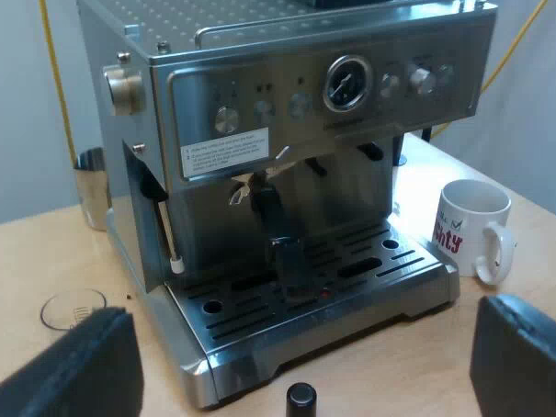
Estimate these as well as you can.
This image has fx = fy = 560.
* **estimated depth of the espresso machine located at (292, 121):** 42 centimeters
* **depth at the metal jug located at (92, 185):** 72 centimeters
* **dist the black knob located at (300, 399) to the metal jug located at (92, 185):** 42 centimeters
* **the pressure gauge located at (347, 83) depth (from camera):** 43 centimeters
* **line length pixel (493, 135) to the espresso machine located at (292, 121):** 129 centimeters
